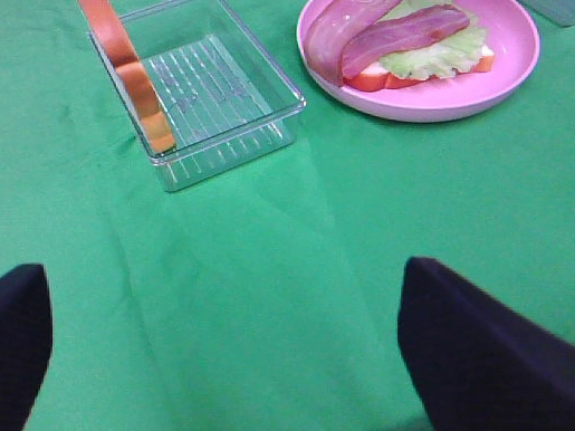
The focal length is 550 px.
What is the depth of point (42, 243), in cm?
42.5
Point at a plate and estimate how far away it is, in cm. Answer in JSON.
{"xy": [457, 97], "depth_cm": 48.4}
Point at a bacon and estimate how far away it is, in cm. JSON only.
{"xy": [422, 28], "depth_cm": 48.6}
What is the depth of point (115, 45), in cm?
38.8
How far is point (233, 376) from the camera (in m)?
0.35
